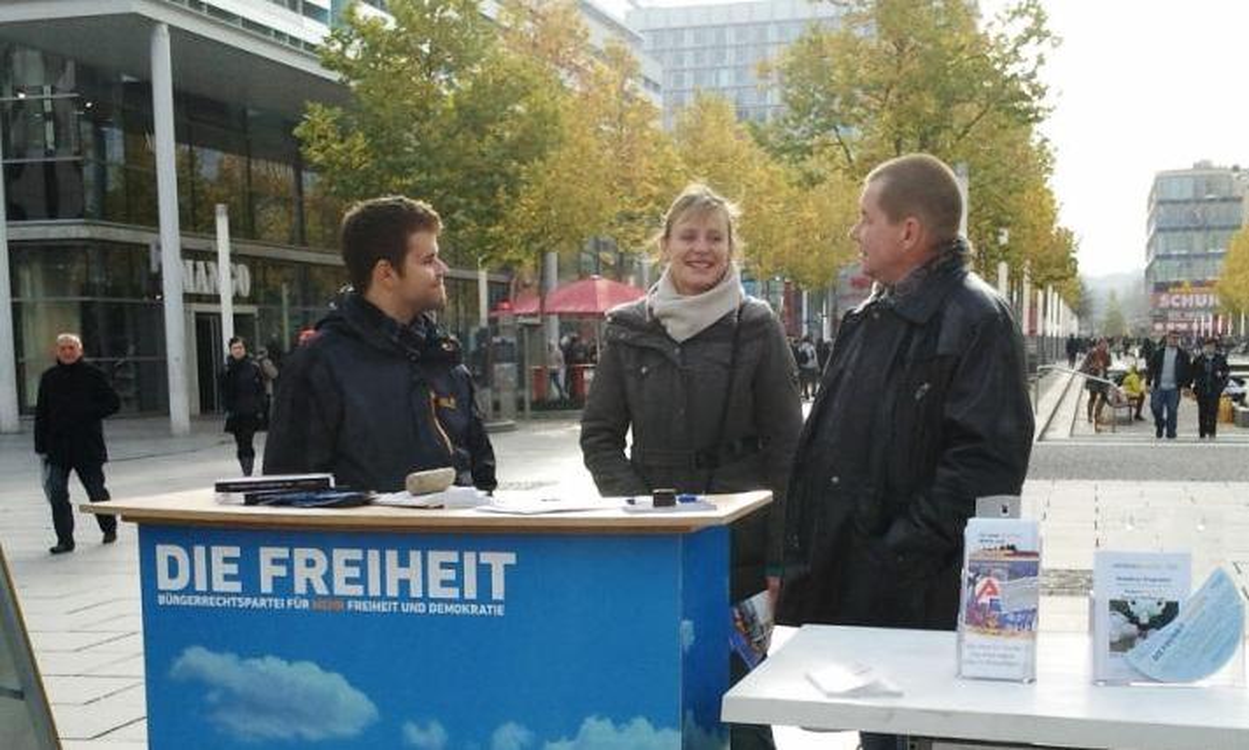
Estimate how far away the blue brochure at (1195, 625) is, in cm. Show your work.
Edges: (1136, 674), (1234, 581)
True size ≈ 26.0 cm
Size in the image = √((1234 - 1136)² + (674 - 581)²) = 135 px
Focal length ≈ 1200 px
Distance = focal length · true size / size in the image = 1200 · 26.0 / 135 = 231.1 cm
